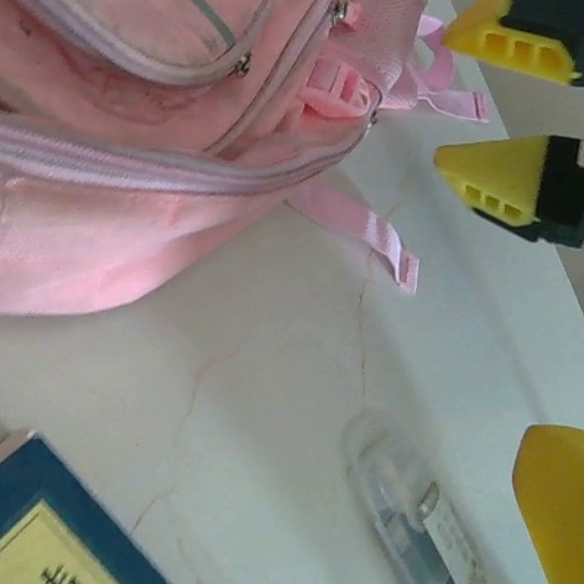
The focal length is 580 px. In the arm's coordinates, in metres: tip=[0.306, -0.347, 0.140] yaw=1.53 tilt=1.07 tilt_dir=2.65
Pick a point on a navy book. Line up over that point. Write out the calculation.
Navy book: at (21, 530)
Spot straight below the gripper: (20, 478)
Error right in the picture ≈ 0.004 m
Error up in the picture ≈ -0.013 m
Picture right, in the arm's axes = (cos(yaw), sin(yaw)) = (cos(1.53), sin(1.53)) = (0.041, 0.999)
Picture up, in the arm's axes = (-sin(yaw), cos(yaw)) = (-0.999, 0.041)
Move = error right × picture right + error up × picture up = 0.004 × (0.041, 0.999) + (-0.013) × (-0.999, 0.041) = (0.013, 0.003) m
Target = tip + move = (0.306, -0.347) + (0.013, 0.003) = (0.319, -0.344) m
Distance to move = √(0.013² + 0.003²) = 0.013 m
Lined up already (within 0.02 m)? 0.013 < 0.02, so yes
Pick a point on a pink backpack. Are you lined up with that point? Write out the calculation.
Pink backpack: at (25, 101)
Spot straight below the gripper: (20, 478)
Error right in the picture ≈ -0.025 m
Error up in the picture ≈ 0.100 m
Picture right, in the arm's axes = (cos(yaw), sin(yaw)) = (cos(1.53), sin(1.53)) = (0.041, 0.999)
Picture up, in the arm's axes = (-sin(yaw), cos(yaw)) = (-0.999, 0.041)
Move = error right × picture right + error up × picture up = -0.025 × (0.041, 0.999) + 0.100 × (-0.999, 0.041) = (-0.101, -0.021) m
Target = tip + move = (0.306, -0.347) + (-0.101, -0.021) = (0.205, -0.368) m
Distance to move = √((-0.101)² + (-0.021)²) = 0.103 m
Lined up (within 0.02 m)? 0.103 ≥ 0.02, so no
